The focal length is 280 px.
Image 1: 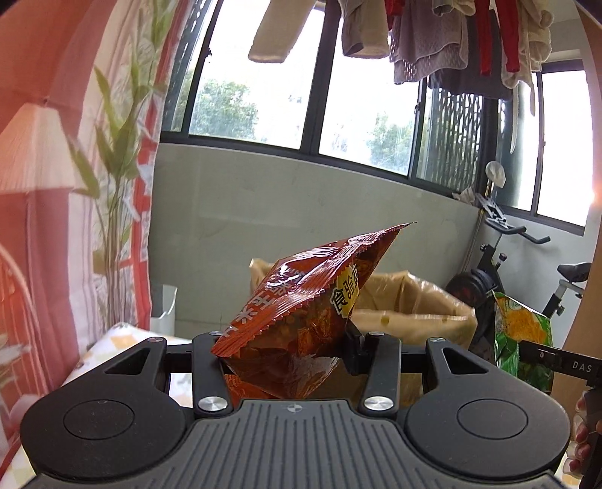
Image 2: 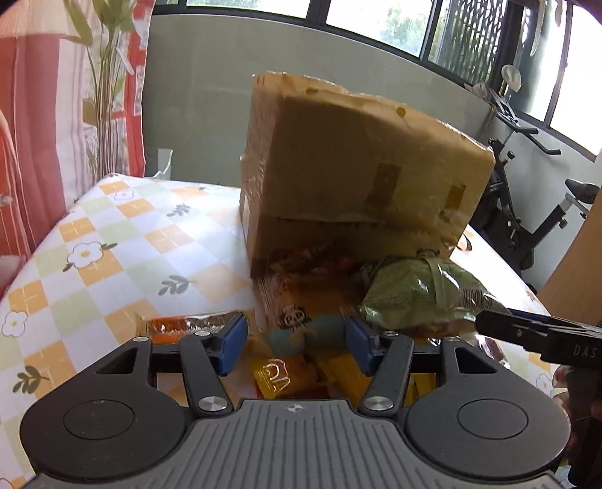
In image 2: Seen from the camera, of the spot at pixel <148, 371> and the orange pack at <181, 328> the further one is the orange pack at <181, 328>.
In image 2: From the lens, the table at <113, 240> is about 338 millimeters away.
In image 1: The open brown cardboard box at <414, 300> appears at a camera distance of 473 millimeters.
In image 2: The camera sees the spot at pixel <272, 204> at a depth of 272 millimeters.
